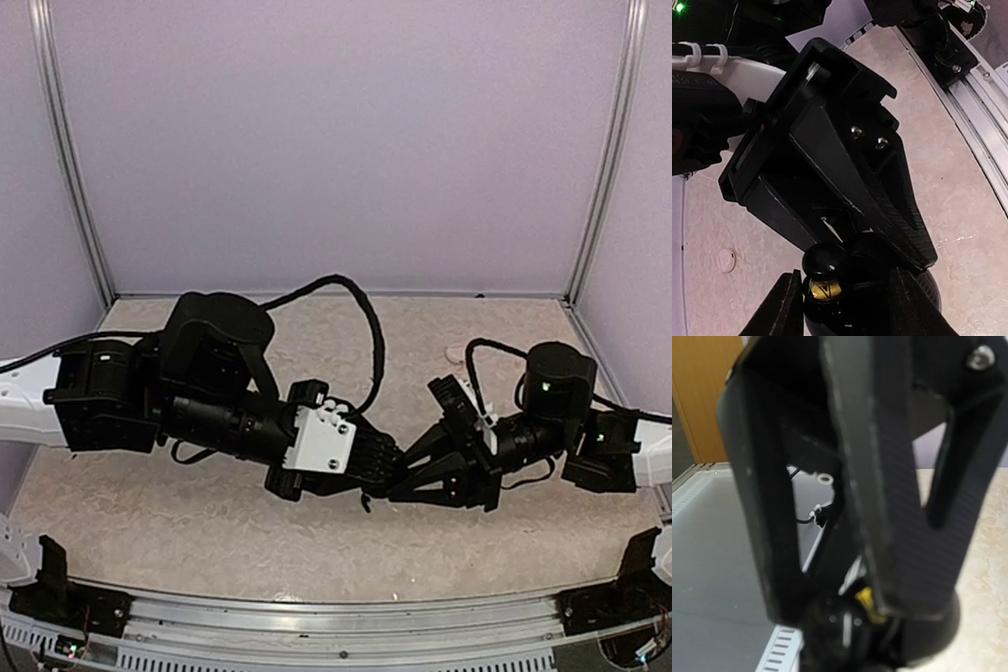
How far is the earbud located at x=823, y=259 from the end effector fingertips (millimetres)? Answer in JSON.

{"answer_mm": 12}

